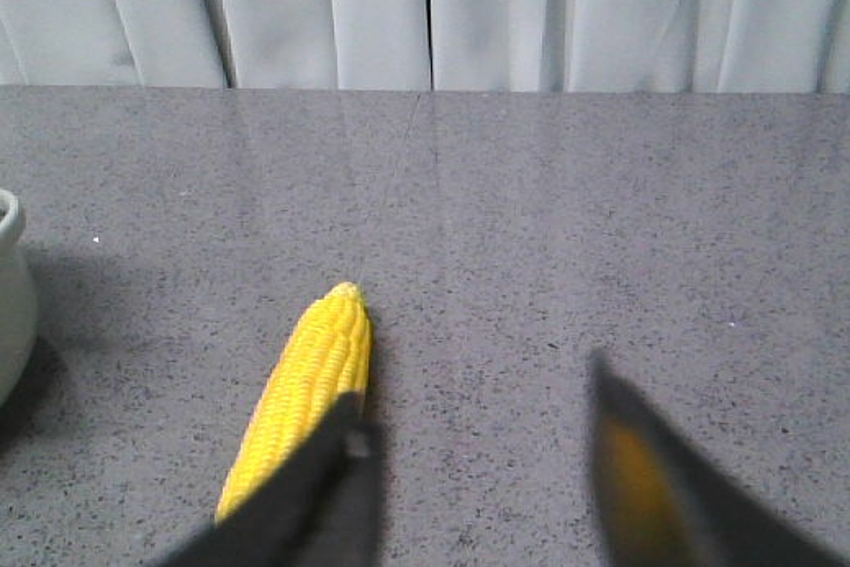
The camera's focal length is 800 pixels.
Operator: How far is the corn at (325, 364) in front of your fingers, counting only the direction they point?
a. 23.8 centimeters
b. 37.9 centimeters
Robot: a.
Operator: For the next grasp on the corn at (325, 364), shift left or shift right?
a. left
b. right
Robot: a.
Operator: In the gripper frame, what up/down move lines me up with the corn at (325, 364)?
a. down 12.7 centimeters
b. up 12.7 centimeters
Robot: a.
